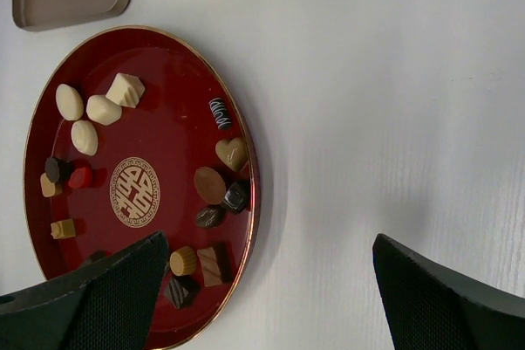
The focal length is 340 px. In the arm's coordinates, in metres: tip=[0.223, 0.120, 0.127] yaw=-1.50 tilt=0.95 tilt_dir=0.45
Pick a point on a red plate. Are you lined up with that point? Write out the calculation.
Red plate: at (170, 134)
Spot straight below the gripper: (342, 221)
Offset right in the image ≈ -0.160 m
Offset up in the image ≈ 0.075 m
Image right, in the arm's axes = (cos(yaw), sin(yaw)) = (cos(-1.50), sin(-1.50)) = (0.071, -0.997)
Image up, in the arm's axes = (-sin(yaw), cos(yaw)) = (0.997, 0.071)
Move = offset right × image right + offset up × image up = -0.160 × (0.071, -0.997) + 0.075 × (0.997, 0.071) = (0.063, 0.165) m
Target = tip + move = (0.223, 0.120) + (0.063, 0.165) = (0.286, 0.285) m
Length of the move = √(0.063² + 0.165²) = 0.177 m
Lined up (within 0.02 m)? 0.177 ≥ 0.02, so no
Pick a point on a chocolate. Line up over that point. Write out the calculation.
Chocolate: at (210, 216)
Spot straight below the gripper: (342, 221)
Offset right in the image ≈ -0.108 m
Offset up in the image ≈ 0.001 m
Image right, in the arm's axes = (cos(yaw), sin(yaw)) = (cos(-1.50), sin(-1.50)) = (0.071, -0.997)
Image up, in the arm's axes = (-sin(yaw), cos(yaw)) = (0.997, 0.071)
Move = offset right × image right + offset up × image up = -0.108 × (0.071, -0.997) + 0.001 × (0.997, 0.071) = (-0.007, 0.108) m
Target = tip + move = (0.223, 0.120) + (-0.007, 0.108) = (0.216, 0.228) m
Length of the move = √((-0.007)² + 0.108²) = 0.108 m
Already lined up (within 0.02 m)? 0.108 ≥ 0.02, so no
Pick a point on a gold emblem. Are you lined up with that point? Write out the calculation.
Gold emblem: at (132, 184)
Spot straight below the gripper: (342, 221)
Offset right in the image ≈ -0.210 m
Offset up in the image ≈ 0.029 m
Image right, in the arm's axes = (cos(yaw), sin(yaw)) = (cos(-1.50), sin(-1.50)) = (0.071, -0.997)
Image up, in the arm's axes = (-sin(yaw), cos(yaw)) = (0.997, 0.071)
Move = offset right × image right + offset up × image up = -0.210 × (0.071, -0.997) + 0.029 × (0.997, 0.071) = (0.014, 0.211) m
Target = tip + move = (0.223, 0.120) + (0.014, 0.211) = (0.237, 0.331) m
Length of the move = √(0.014² + 0.211²) = 0.211 m
Lined up (within 0.02 m)? 0.211 ≥ 0.02, so no
